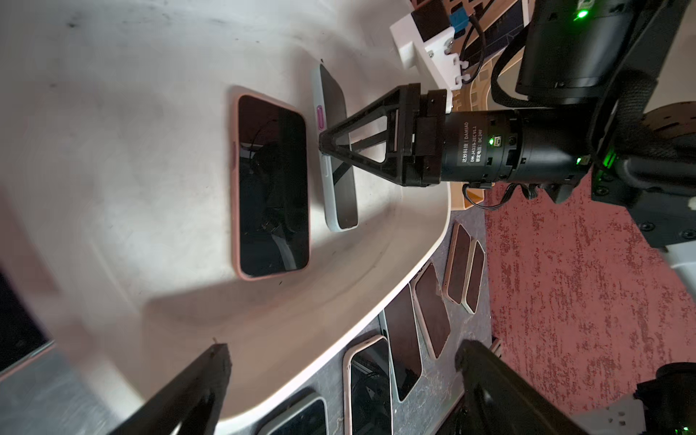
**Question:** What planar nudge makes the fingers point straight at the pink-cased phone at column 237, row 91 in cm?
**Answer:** 9.3cm left; 8.3cm up

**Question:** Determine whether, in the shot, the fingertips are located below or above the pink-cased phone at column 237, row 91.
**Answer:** Below

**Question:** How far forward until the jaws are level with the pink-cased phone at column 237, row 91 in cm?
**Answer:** About 17.2cm

